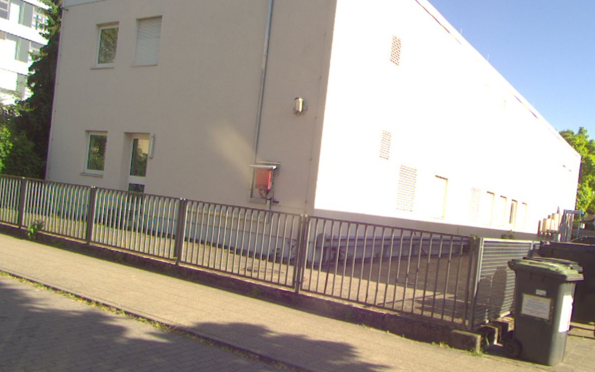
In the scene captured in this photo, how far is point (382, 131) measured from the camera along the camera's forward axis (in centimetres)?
1567

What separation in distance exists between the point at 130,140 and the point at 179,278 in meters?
11.0

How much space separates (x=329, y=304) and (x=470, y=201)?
16998mm

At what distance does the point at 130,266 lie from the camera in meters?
9.27

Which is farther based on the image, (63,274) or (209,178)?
(209,178)

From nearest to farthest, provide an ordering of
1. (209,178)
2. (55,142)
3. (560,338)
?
(560,338)
(209,178)
(55,142)

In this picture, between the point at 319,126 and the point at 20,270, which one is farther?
the point at 319,126

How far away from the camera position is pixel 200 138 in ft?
52.7

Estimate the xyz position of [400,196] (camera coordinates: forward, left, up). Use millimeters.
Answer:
(16926, -3386, -313)

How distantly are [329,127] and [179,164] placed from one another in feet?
17.6

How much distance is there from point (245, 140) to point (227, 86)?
1.70 metres

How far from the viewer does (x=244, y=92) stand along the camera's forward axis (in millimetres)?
15128

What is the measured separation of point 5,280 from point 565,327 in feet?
23.5

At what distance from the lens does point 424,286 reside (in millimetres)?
11460

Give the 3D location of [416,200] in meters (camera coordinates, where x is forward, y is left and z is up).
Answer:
(17.92, -4.16, -0.47)

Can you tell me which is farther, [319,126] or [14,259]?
[319,126]

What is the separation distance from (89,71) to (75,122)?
1.86 m

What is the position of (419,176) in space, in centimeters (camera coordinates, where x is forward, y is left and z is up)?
(1798, -426, 31)

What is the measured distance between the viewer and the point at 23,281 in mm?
7485

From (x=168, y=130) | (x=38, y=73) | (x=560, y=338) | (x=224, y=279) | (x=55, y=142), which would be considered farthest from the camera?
(x=38, y=73)

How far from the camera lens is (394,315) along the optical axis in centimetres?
706

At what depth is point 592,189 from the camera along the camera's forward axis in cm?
5704

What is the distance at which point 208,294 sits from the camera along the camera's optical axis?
7.51m
